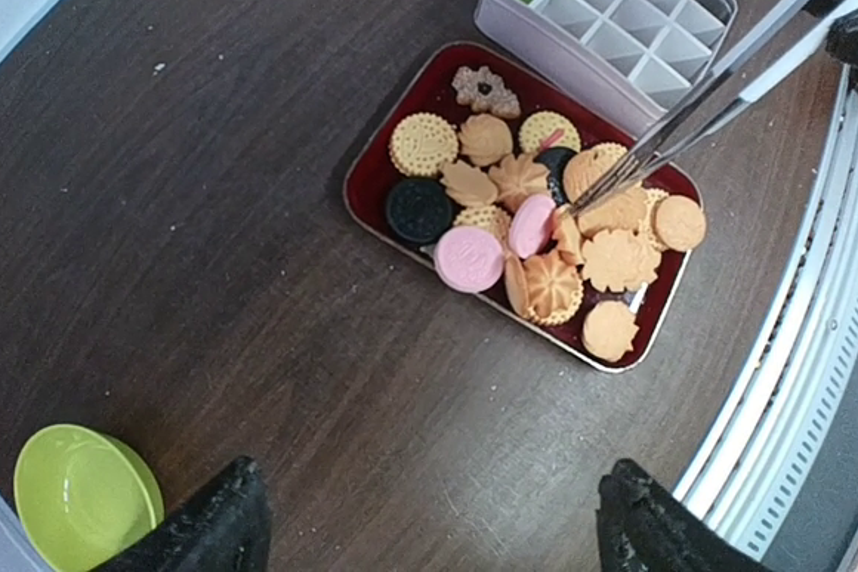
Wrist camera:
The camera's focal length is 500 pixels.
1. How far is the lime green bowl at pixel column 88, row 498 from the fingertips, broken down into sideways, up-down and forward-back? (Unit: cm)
24.1 centimeters left, 19.1 centimeters down and 9.4 centimeters forward
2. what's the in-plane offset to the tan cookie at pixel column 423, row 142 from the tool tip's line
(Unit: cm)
0.7 centimeters left and 0.3 centimeters up
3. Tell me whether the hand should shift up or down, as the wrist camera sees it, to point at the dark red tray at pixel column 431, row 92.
Up
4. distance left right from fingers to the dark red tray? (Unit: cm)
0.2 centimeters left
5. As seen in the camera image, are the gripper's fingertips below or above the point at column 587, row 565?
Above
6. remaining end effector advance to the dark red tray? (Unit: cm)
31.2 centimeters
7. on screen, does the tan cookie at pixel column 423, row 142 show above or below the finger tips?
Above
